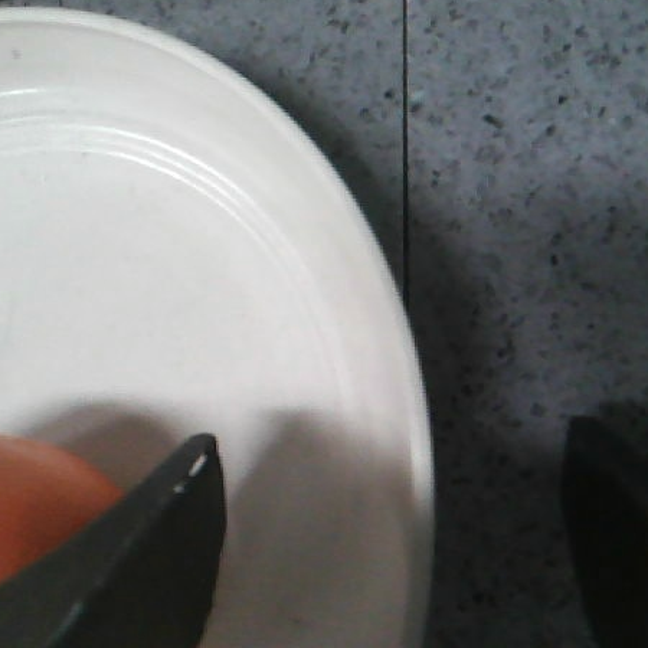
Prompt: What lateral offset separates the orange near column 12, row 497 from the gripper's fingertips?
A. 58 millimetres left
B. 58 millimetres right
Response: A

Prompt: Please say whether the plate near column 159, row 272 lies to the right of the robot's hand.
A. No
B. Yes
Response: A

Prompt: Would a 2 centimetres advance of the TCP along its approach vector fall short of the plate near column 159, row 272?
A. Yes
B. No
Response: A

